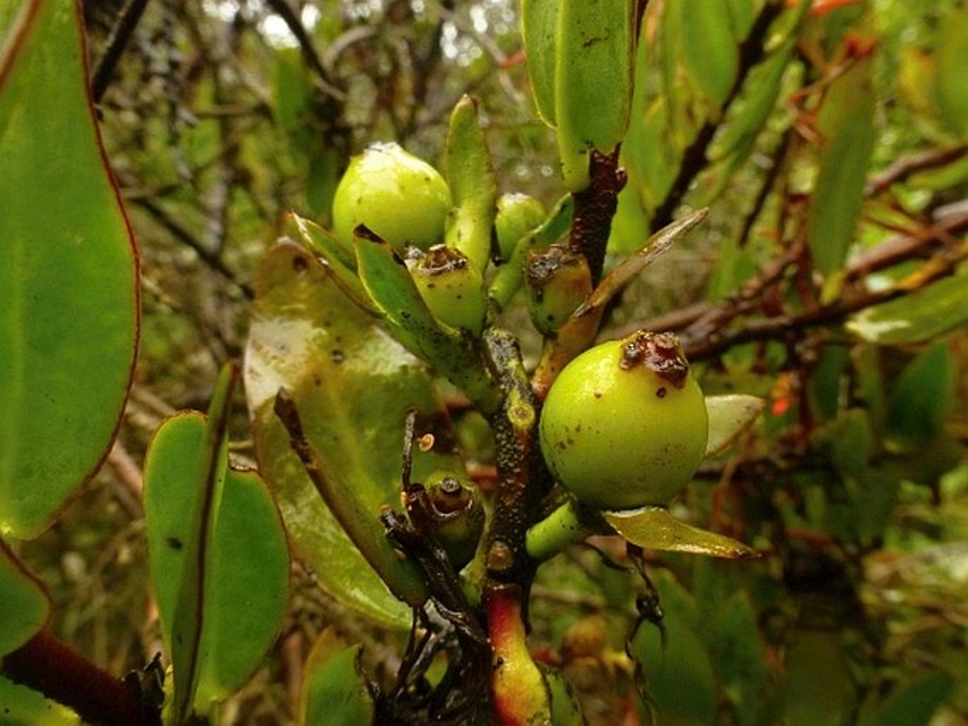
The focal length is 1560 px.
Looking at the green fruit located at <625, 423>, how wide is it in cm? 1.2 centimeters
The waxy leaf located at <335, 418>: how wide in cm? 1.6 centimeters
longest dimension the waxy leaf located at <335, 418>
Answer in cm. 3.4 centimeters
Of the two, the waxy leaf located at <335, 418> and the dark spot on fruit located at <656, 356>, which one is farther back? the waxy leaf
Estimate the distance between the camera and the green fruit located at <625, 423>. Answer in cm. 10.8 centimeters
